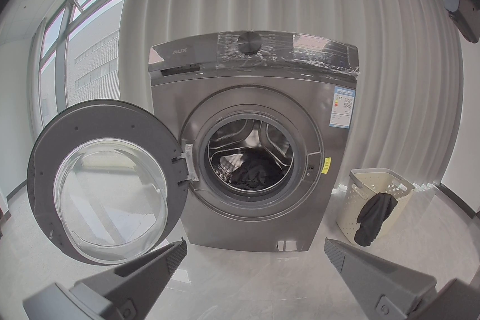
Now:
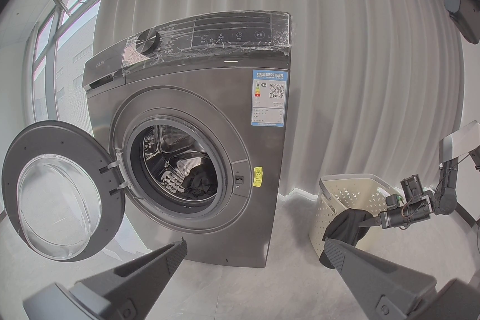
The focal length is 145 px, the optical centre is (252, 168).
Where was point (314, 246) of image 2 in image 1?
[344, 231]
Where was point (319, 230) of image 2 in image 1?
[350, 215]
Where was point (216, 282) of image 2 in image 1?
[267, 268]
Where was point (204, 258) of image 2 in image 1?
[255, 246]
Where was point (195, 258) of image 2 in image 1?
[242, 248]
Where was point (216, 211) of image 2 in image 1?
[284, 197]
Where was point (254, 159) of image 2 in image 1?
[326, 152]
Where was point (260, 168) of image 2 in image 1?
[329, 159]
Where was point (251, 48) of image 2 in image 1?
[337, 71]
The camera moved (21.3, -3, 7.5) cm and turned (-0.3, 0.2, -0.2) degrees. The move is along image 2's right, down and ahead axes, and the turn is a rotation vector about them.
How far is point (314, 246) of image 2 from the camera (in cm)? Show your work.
Same point in image 1: (344, 231)
Lens distortion: too large to triangulate
Estimated depth ~ 63.7 cm
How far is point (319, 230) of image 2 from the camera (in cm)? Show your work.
Same point in image 1: (350, 215)
Lens distortion: too large to triangulate
Estimated depth ~ 60.0 cm
